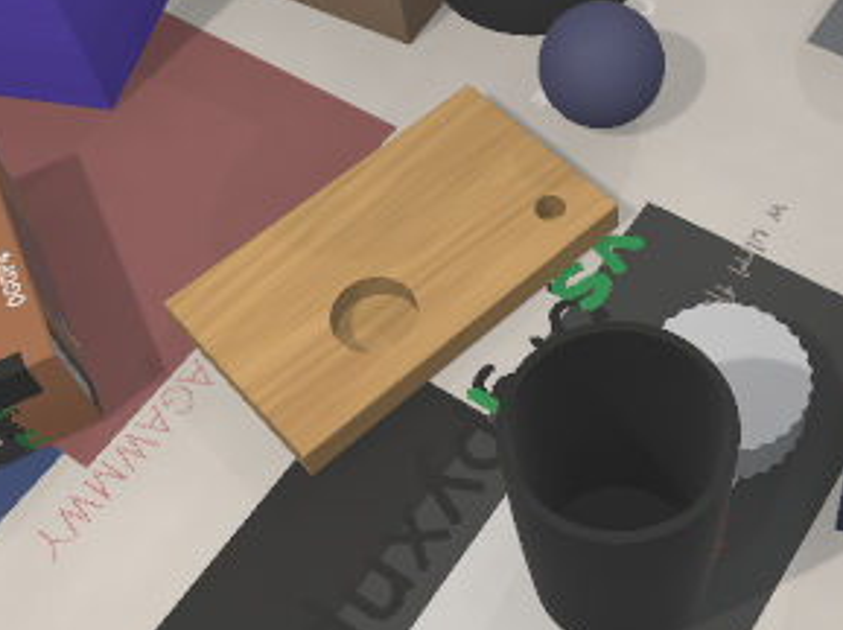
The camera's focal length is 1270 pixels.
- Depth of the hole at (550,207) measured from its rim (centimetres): 1.0 centimetres
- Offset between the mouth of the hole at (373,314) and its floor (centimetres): 0.9 centimetres
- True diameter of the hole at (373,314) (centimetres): 2.5 centimetres
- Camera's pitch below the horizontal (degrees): 57 degrees
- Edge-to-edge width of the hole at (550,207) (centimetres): 0.9 centimetres
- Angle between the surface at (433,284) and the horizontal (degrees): 1 degree
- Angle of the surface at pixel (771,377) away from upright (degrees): 90 degrees
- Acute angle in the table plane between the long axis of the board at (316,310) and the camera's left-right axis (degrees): 40 degrees
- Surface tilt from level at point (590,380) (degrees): 89 degrees
